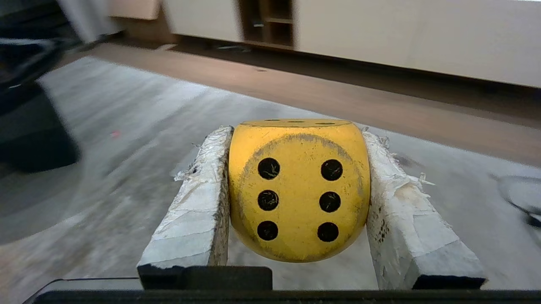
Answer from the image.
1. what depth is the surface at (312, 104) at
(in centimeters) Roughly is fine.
131 cm from the camera.
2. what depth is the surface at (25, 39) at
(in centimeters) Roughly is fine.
94 cm from the camera.
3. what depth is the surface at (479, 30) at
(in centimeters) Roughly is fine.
104 cm from the camera.
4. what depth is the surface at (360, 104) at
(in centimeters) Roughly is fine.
128 cm from the camera.
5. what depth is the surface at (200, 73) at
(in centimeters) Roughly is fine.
166 cm from the camera.
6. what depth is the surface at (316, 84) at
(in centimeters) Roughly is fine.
145 cm from the camera.
